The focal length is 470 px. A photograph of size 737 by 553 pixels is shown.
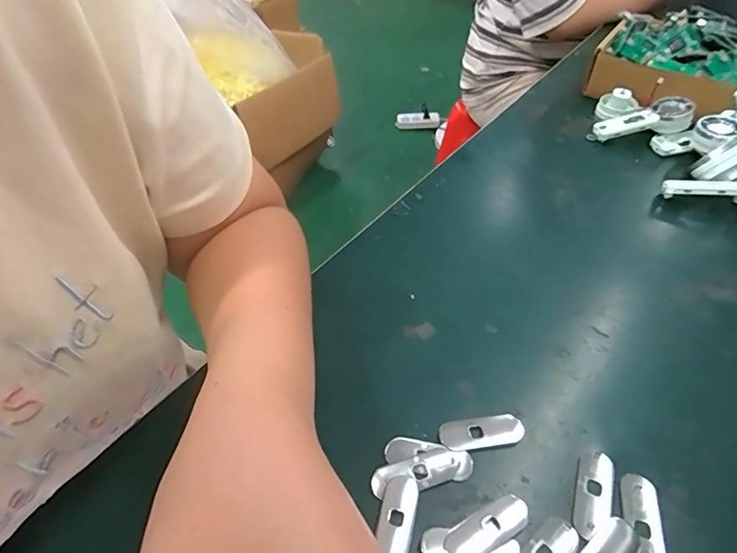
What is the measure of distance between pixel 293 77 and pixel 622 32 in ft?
3.53

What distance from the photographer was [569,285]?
0.37m

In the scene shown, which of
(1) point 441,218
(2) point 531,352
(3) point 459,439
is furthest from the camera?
(1) point 441,218

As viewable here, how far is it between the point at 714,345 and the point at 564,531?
181 millimetres

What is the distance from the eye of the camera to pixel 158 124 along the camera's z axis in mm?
223

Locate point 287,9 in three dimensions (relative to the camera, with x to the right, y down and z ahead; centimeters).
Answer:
(-28.4, -93.0, 162.9)

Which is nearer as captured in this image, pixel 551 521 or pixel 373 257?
pixel 551 521

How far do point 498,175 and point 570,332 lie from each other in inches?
7.64

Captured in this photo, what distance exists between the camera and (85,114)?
196 mm

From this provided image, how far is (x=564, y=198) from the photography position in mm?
435

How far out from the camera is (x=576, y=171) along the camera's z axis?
1.512 feet

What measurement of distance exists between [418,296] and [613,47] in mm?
417

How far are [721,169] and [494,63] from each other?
0.57 meters

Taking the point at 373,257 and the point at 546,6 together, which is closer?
the point at 373,257

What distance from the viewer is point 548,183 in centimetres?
45.1

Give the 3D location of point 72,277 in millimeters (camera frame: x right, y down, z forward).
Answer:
(-126, 1, 200)

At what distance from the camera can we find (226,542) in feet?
0.36

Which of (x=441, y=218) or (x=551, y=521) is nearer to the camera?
(x=551, y=521)

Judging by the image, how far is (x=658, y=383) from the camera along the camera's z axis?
0.31 meters

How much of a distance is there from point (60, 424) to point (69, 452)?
2.8 cm

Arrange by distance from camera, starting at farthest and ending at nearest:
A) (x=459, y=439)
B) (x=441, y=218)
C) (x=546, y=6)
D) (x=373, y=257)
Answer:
(x=546, y=6) → (x=441, y=218) → (x=373, y=257) → (x=459, y=439)

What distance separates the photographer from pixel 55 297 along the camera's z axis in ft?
0.64

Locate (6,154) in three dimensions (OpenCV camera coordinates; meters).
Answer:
(-0.133, -0.045, 0.171)
